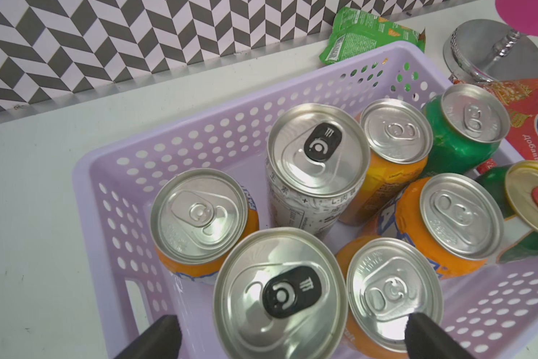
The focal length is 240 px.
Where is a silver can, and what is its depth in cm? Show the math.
Position in the image: (280, 297)
Opposite edges: (213, 304), (347, 304)
Size in the image = 347 - 213 = 134 px
True size ≈ 5.5 cm
Depth = focal length * true size / size in the image = 240 * 5.5 / 134 = 9.9 cm
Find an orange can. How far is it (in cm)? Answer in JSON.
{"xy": [396, 127], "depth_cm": 18.5}
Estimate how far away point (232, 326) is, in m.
0.096
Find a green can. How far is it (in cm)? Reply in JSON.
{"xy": [537, 197], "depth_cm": 17.0}
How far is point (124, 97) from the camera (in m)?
0.312
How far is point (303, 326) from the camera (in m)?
0.098
